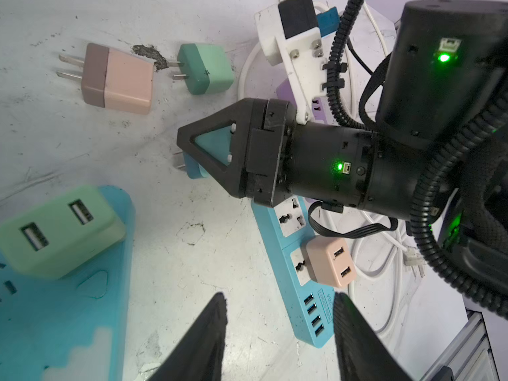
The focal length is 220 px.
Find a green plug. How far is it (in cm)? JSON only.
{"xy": [56, 231], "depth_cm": 10.5}
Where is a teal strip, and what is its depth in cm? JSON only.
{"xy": [56, 310], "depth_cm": 12.6}
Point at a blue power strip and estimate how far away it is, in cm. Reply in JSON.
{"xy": [301, 300], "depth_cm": 23.0}
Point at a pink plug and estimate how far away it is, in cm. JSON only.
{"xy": [331, 261], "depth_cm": 20.5}
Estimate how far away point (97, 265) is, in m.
0.14
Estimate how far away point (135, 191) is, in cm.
19.4
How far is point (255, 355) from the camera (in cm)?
22.1
